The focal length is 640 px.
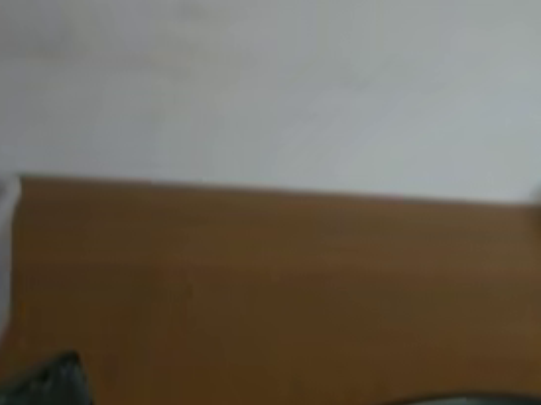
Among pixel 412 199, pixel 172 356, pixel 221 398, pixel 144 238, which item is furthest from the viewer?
pixel 412 199

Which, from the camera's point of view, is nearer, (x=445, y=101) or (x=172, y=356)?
(x=172, y=356)

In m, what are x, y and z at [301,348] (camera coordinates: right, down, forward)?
(0.023, 0.098, 0.441)

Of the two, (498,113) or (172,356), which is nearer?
(172,356)

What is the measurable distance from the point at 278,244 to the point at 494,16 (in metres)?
0.299

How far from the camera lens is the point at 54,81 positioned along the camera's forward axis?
614mm

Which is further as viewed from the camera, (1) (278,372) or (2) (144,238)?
(2) (144,238)

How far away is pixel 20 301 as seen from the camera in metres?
0.478

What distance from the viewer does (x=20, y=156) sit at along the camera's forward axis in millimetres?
646

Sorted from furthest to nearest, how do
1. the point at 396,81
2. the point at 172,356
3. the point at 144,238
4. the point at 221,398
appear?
the point at 396,81
the point at 144,238
the point at 172,356
the point at 221,398

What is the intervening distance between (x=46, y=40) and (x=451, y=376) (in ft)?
1.450

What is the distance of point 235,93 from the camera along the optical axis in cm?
61.8

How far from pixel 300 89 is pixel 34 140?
0.246 metres

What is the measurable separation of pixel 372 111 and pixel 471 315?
0.235m

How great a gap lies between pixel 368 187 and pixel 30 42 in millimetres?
337

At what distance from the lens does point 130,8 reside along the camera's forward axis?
584 millimetres

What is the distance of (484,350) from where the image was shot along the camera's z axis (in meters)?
0.447

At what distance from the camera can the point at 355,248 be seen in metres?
0.565

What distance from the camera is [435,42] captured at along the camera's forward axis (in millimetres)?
593

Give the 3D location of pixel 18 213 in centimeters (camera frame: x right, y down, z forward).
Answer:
(-20.3, 0.7, 58.6)

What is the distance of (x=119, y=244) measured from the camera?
0.548 metres

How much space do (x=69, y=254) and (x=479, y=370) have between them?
319mm

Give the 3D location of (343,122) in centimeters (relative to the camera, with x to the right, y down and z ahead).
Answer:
(7.3, -7.9, 63.1)
